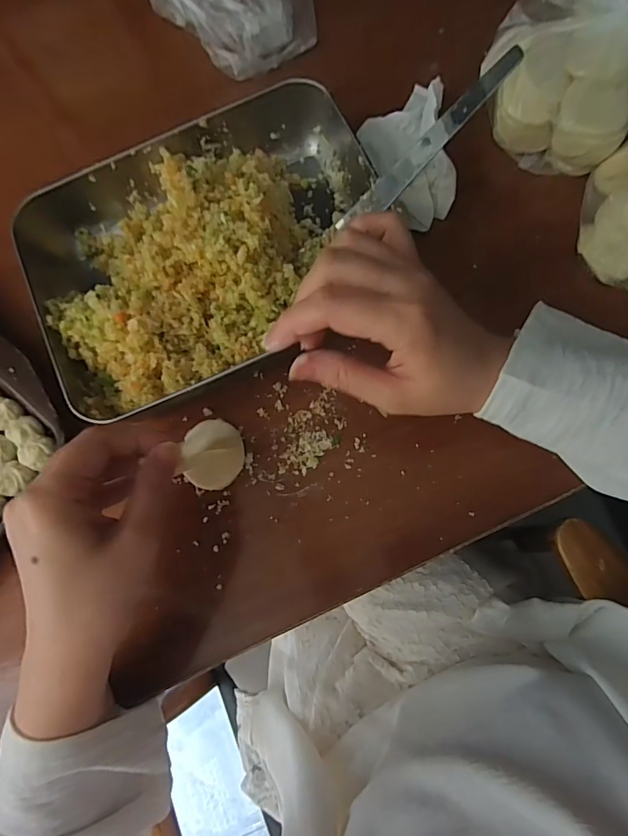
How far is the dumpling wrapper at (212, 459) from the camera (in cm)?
32.9
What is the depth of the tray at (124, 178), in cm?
34.1
